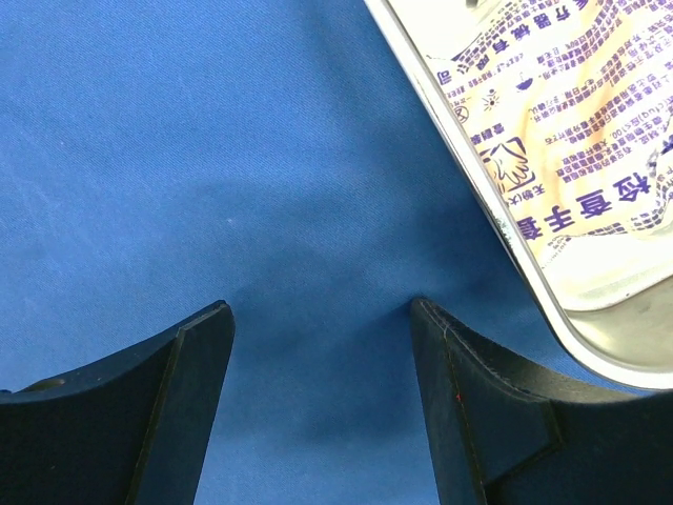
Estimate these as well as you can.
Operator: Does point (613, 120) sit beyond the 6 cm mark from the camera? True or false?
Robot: true
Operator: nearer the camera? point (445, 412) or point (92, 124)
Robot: point (445, 412)
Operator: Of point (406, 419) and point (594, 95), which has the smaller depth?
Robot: point (594, 95)
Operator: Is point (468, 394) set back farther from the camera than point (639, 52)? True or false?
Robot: false
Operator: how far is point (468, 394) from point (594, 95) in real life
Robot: ~9.3 cm
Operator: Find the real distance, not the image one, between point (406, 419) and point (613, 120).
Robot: ~12.0 cm
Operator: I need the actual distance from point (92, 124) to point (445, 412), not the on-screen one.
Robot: ~15.9 cm
